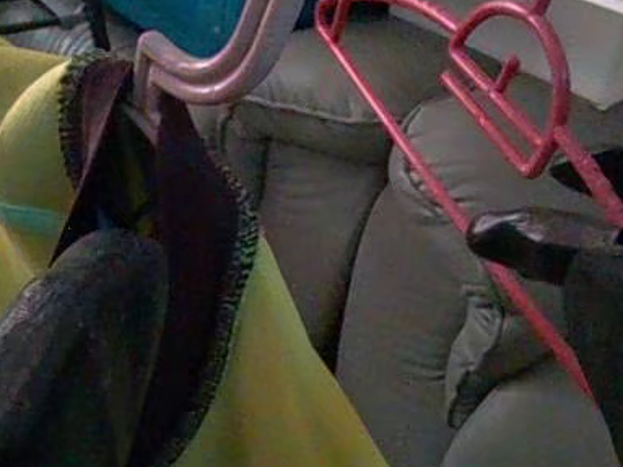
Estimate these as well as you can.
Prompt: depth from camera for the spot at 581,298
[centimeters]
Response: Around 9.6 cm.

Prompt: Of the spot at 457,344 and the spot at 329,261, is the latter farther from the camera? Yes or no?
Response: Yes

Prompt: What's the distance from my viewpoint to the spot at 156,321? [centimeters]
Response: Somewhere near 9.6 cm.

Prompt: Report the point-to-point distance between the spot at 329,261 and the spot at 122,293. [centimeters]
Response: It comes to 66.7 cm.

